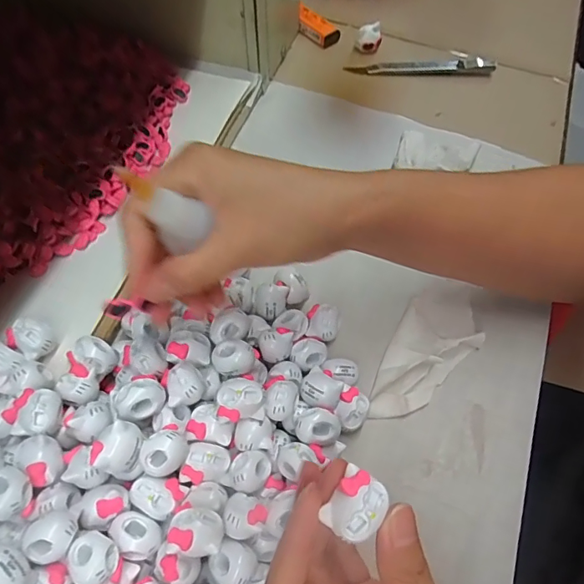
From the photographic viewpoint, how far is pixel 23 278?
32.7cm

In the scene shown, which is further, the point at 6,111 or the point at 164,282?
the point at 6,111

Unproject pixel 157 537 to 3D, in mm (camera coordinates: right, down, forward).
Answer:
(-67, 123, 223)

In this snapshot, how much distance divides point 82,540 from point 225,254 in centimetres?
14.6

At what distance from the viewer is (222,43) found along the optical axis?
42.8 centimetres

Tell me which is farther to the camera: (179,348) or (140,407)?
(179,348)

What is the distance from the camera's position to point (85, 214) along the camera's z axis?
1.133 feet

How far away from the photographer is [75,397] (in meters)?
0.262

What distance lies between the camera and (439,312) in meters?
0.330

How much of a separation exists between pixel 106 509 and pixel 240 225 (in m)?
0.153

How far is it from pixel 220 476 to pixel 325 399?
0.239 ft

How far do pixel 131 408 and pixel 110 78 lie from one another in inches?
11.08

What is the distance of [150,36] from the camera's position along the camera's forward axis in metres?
0.441

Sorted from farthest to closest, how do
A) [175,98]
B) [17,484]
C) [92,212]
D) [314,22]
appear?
[314,22]
[175,98]
[92,212]
[17,484]

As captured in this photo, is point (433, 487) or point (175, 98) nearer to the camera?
point (433, 487)

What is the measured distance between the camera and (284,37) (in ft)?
1.593

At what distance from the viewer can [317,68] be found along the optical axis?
0.499m

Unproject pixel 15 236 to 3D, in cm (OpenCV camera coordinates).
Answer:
(-17.8, -3.3, 32.3)

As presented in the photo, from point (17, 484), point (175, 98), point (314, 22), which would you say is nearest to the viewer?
point (17, 484)

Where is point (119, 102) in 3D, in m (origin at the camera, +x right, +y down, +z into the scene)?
(-0.130, -0.141, 0.393)

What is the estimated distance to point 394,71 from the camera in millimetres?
477

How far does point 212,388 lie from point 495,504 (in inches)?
7.18

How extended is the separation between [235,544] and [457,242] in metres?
0.198
